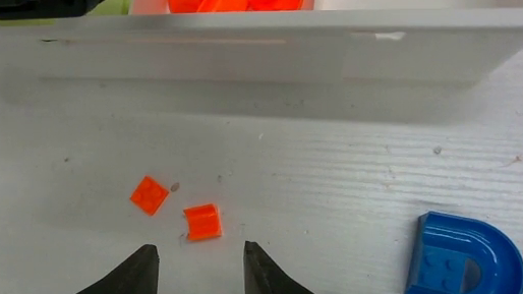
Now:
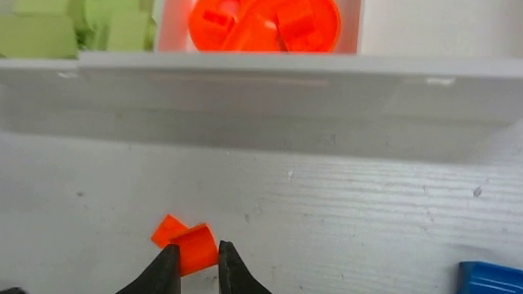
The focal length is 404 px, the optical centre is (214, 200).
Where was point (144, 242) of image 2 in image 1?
[124, 202]
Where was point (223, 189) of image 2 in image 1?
[197, 152]
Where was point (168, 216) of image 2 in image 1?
[146, 177]
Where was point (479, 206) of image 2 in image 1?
[438, 163]
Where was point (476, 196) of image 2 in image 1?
[436, 154]
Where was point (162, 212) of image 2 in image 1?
[141, 174]
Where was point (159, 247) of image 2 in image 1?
[137, 207]
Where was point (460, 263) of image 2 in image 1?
[419, 217]
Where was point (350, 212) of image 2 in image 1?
[316, 171]
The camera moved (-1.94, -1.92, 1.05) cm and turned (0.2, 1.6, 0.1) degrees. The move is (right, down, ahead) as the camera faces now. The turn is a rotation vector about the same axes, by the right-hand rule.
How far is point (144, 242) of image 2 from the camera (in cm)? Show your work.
Same point in image 1: (124, 202)
Lens distortion: small
Corrected for the turn = (124, 202) rotated by (-0.2, -1.6, -0.1) degrees = (112, 204)
Disparity in y = 204 − 242 = -38 px
Pixels from centre = 204 − 200 = 4 px
Depth = (focal length × move down − pixels from centre × move ahead) / disparity = (404 × (-1.92) − 4 × 1.05) / (-38) = (-775.68 − 4.2) / (-38) = -779.88 / (-38) = 20.5 cm
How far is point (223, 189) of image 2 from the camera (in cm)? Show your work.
Same point in image 1: (197, 152)
Lens distortion: small
Corrected for the turn = (197, 152) rotated by (-0.2, -1.6, -0.1) degrees = (186, 153)
Disparity in x = 186 − 223 = -37 px
Pixels from centre = 186 − 214 = -28 px
Depth = (focal length × move right − pixels from centre × move ahead) / disparity = (404 × (-1.94) − (-28) × 1.05) / (-37) = (-783.76 − (-29.4)) / (-37) = -754.36 / (-37) = 20.4 cm
